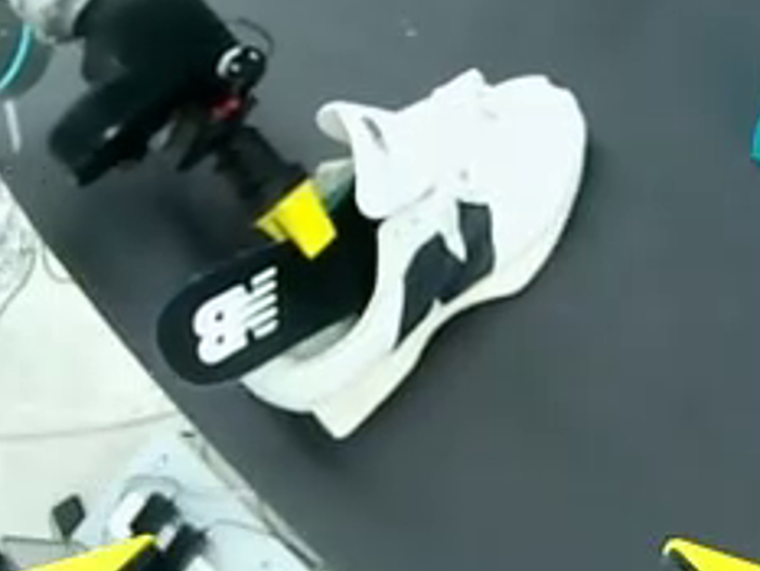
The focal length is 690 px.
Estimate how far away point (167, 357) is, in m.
0.35
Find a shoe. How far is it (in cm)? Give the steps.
Pixel: (464, 177)
Endpoints: (373, 413), (471, 74)
Size in the image = sqrt((471 - 373)**2 + (413 - 74)**2) = 353 px
True size ~ 22.6 cm
Distance = focal length * true size / size in the image = 690 * 22.6 / 353 = 44.2 cm
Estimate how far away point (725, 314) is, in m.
0.43
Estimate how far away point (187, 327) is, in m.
0.35
